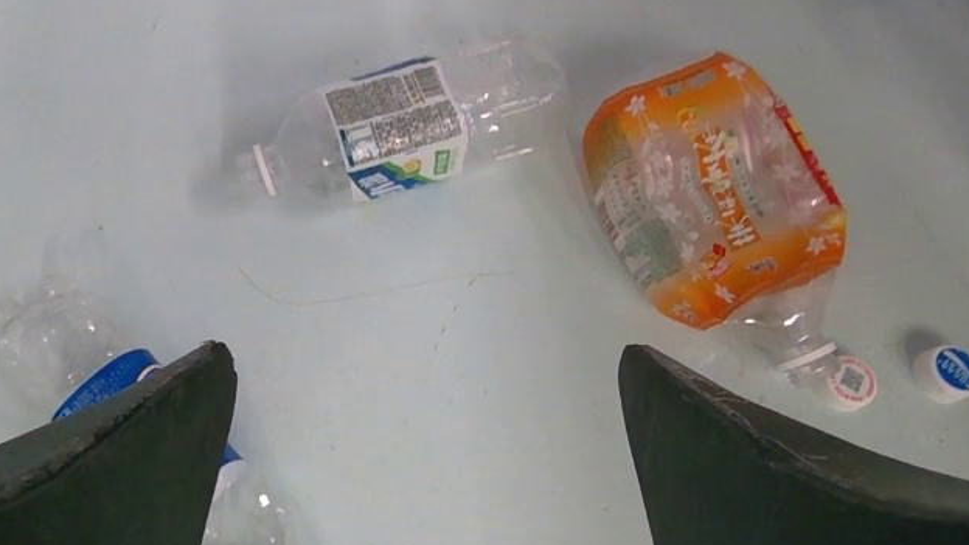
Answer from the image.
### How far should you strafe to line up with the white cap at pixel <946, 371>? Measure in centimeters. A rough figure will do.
29 centimeters right

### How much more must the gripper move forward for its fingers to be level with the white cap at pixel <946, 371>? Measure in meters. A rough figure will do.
0.11 meters

